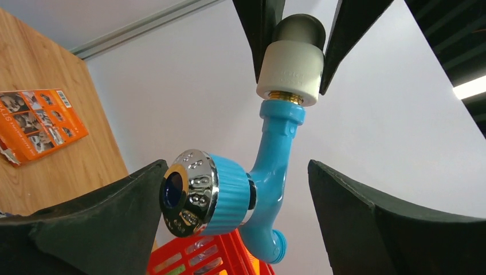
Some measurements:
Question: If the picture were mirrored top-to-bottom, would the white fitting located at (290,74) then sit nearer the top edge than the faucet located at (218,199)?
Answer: no

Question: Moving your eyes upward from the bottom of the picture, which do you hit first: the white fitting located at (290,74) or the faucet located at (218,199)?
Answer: the faucet

